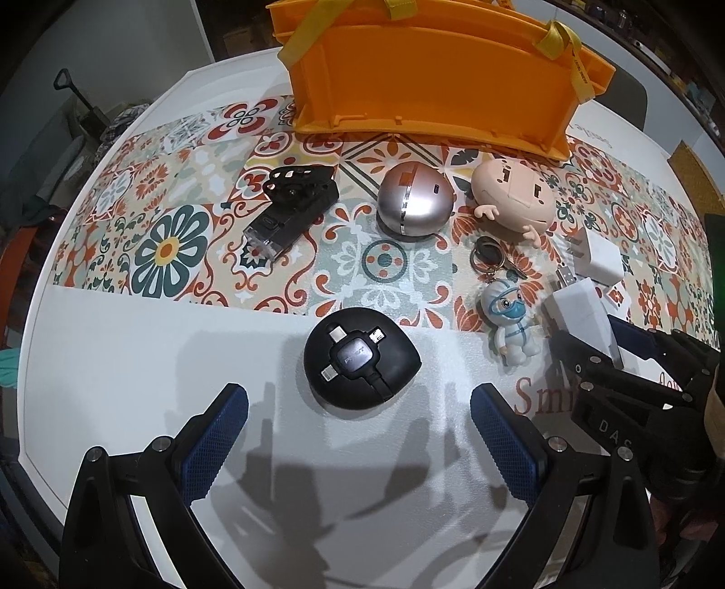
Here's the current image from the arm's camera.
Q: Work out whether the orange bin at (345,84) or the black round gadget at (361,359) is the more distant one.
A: the orange bin
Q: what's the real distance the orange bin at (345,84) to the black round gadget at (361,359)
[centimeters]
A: around 21.9 cm
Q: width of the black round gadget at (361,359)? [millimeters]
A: around 53 mm
